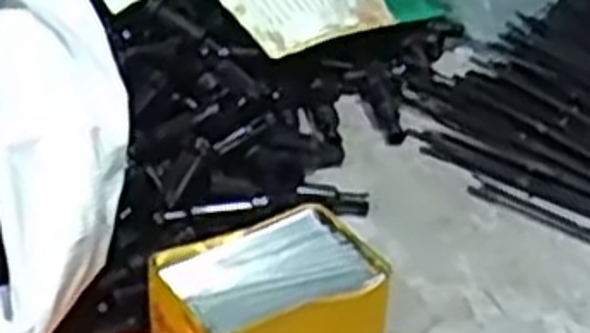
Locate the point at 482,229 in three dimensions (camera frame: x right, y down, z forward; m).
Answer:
(0.121, 0.040, 0.769)

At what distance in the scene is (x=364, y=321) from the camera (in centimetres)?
61.3

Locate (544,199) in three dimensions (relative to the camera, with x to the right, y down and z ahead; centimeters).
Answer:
(16.6, 2.2, 79.5)

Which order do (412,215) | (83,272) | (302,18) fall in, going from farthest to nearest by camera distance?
(302,18)
(412,215)
(83,272)

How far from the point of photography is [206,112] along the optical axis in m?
0.74

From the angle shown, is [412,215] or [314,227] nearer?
[314,227]

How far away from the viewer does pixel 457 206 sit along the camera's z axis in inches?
31.23

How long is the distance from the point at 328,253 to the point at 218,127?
142mm

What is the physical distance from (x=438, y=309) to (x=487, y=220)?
105 mm

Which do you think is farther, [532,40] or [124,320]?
[532,40]

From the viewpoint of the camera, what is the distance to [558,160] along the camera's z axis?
809 mm

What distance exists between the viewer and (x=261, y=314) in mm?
603

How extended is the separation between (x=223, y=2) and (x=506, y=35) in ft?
0.74

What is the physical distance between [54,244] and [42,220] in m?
0.01

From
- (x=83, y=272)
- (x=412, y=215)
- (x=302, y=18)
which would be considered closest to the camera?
(x=83, y=272)

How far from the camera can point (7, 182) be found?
56.7 cm

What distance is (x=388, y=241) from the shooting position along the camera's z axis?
2.476ft

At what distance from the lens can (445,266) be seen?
0.73 metres

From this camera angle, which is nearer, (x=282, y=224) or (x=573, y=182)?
(x=282, y=224)

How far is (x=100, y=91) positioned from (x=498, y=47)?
0.39 m

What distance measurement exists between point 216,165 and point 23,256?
19.5 cm

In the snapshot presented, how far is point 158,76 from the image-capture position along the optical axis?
30.80 inches

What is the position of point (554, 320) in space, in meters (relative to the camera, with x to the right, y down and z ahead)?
(0.149, 0.088, 0.688)
